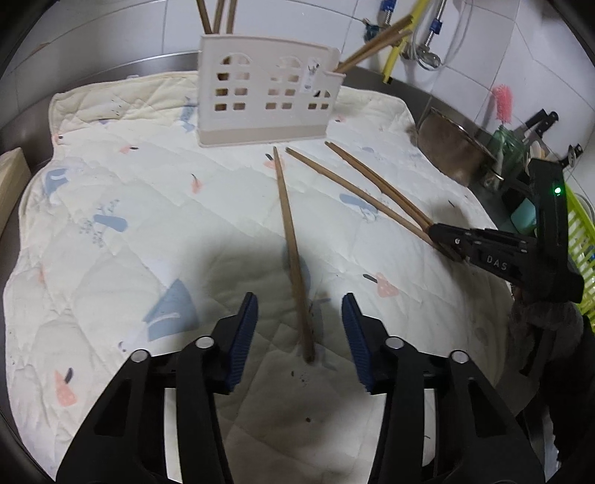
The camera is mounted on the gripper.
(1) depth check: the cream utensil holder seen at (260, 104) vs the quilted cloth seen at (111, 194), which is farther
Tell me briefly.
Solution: The cream utensil holder is the more distant one.
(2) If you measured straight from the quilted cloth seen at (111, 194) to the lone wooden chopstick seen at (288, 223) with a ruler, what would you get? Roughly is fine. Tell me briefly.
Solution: About 19 centimeters, straight-line.
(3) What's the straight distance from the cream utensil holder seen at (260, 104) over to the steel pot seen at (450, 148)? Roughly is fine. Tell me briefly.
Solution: Around 33 centimeters, point to point.
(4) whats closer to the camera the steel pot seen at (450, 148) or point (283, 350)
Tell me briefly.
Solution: I'd say point (283, 350).
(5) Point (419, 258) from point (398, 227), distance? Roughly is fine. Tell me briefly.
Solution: The distance is about 4 centimeters.
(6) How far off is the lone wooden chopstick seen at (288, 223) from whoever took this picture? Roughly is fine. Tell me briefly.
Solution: Somewhere near 20 centimeters.
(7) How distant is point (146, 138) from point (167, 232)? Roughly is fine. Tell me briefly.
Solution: I get 19 centimeters.
